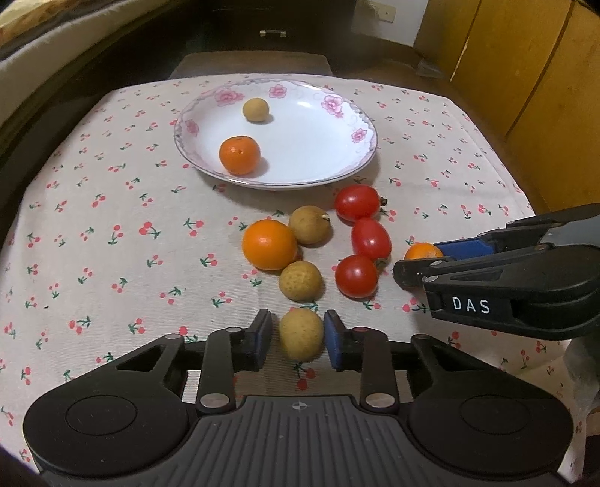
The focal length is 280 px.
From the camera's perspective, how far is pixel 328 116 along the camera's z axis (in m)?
0.281

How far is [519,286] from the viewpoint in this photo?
0.072 meters

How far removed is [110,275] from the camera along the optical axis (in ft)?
0.561

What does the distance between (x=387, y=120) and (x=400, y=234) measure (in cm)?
18.4

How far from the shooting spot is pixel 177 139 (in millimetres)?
205

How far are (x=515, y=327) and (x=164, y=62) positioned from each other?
830 millimetres

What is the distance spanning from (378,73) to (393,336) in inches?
49.41

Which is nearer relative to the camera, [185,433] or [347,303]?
[185,433]

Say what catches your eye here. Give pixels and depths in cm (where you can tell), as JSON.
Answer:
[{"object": "tan longan", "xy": [301, 334], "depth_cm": 14.2}, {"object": "small orange", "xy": [422, 252]}, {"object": "cherry-print cloth", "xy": [94, 244], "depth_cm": 18.0}]

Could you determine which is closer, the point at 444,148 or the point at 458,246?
the point at 458,246

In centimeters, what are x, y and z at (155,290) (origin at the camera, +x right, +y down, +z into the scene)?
(-9.9, 2.5, 17.3)

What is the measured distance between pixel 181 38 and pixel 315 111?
0.711 m

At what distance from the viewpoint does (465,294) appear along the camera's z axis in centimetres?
9.9

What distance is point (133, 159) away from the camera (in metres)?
0.233

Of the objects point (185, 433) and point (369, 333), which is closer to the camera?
point (185, 433)

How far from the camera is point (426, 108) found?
1.159 feet

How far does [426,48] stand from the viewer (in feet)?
3.259

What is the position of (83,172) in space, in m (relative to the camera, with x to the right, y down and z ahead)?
(-0.222, -0.083, 0.216)
